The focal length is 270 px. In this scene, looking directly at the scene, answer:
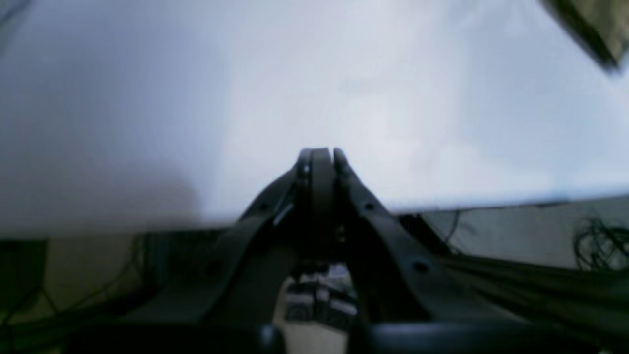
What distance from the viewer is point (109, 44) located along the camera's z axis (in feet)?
0.702

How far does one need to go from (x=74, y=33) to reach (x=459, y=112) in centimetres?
31.5

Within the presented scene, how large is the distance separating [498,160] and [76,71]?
33.1 centimetres

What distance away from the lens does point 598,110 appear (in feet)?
0.630

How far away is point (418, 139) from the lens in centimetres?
19.1

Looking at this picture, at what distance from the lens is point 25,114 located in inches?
8.20

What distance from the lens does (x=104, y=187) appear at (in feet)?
0.640

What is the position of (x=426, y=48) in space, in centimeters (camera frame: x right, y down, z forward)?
(8.0, -9.8, 19.9)

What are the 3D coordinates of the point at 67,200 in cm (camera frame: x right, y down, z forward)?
(-18.7, 1.5, 19.5)

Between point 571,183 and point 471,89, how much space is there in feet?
0.307

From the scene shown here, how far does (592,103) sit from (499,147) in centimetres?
8.2

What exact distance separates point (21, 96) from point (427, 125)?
0.321 metres

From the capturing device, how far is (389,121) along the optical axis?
0.193 metres

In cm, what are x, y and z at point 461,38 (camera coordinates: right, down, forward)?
(10.6, -10.7, 20.0)

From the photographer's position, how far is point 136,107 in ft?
0.665

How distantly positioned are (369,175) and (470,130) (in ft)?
0.258

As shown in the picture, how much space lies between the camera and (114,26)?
21.7 cm

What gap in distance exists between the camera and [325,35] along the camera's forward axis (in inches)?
8.04
